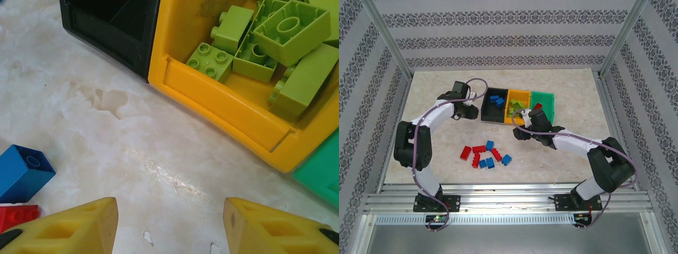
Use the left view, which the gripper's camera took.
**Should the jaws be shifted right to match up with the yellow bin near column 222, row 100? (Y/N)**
Y.

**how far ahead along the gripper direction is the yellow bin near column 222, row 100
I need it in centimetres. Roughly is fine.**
I'd say 6 centimetres.

